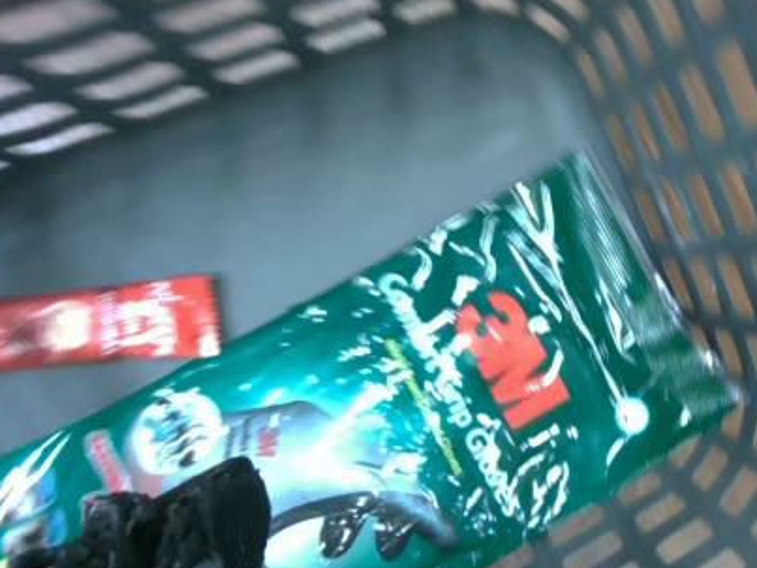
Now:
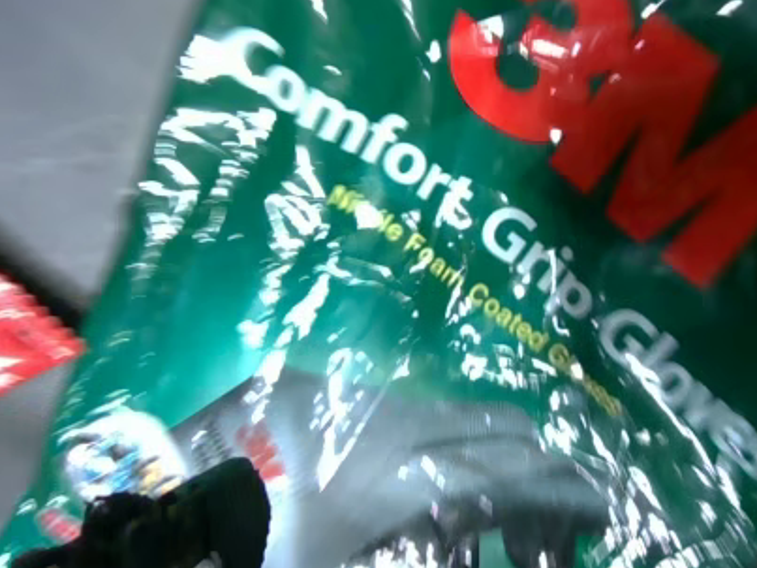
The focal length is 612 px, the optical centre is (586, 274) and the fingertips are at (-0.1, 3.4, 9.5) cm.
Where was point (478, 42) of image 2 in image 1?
[473, 315]
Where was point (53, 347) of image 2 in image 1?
[203, 348]
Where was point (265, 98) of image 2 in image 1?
[390, 296]
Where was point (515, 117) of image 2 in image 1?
[473, 344]
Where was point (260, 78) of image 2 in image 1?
[393, 289]
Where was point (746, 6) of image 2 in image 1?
[561, 343]
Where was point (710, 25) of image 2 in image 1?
[547, 343]
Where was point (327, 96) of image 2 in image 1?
[412, 307]
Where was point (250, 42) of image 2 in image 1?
[392, 279]
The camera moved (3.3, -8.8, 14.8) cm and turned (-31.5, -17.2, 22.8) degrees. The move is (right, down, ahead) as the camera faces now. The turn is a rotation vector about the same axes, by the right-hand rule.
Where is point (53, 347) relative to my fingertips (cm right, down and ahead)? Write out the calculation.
Match in image 1: (203, 348)
Lens distortion: small
Without the rotation = (203, 348) rotated by (31.5, 17.2, -22.8) degrees = (403, 115)
Shift in x = 403 − 53 = 350 px
Pixels from centre = 403 − 586 = -183 px
Depth = (focal length × move right − pixels from centre × move ahead) ÷ shift = (612 × 3.3 − (-183) × 14.8) ÷ 350 = (2019.6 − (-2708.4)) ÷ 350 = 4728 ÷ 350 = 13.5 cm
Right of the camera = (x − centre x) × depth ÷ focal length = (53 − 586) × 13.5 ÷ 612 = -11.8 cm
Down from the camera = (y − centre y) × depth ÷ focal length = (347 − 274) × 13.5 ÷ 612 = 1.6 cm
Offset = (right, down, depth) − fingertips = (-11.8, 1.6, 13.5) − (-0.1, 3.4, 9.5) = (-11.7, -1.8, 4.0) cm
Between the fingers? no
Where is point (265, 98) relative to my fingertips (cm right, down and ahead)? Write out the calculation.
Match in image 1: (390, 296)
Lens distortion: small
Without the rotation = (390, 296) rotated by (31.5, 17.2, -22.8) degrees = (523, -9)
Shift in x = 523 − 265 = 258 px
Pixels from centre = 523 − 586 = -63 px
Depth = (focal length × move right − pixels from centre × move ahead) ÷ shift = (612 × 3.3 − (-63) × 14.8) ÷ 258 = (2019.6 − (-932.4)) ÷ 258 = 2952 ÷ 258 = 11.4 cm
Right of the camera = (x − centre x) × depth ÷ focal length = (265 − 586) × 11.4 ÷ 612 = -6.0 cm
Down from the camera = (y − centre y) × depth ÷ focal length = (98 − 274) × 11.4 ÷ 612 = -3.3 cm
Offset = (right, down, depth) − fingertips = (-6.0, -3.3, 11.4) − (-0.1, 3.4, 9.5) = (-5.9, -6.7, 1.9) cm
Between the fingers? no
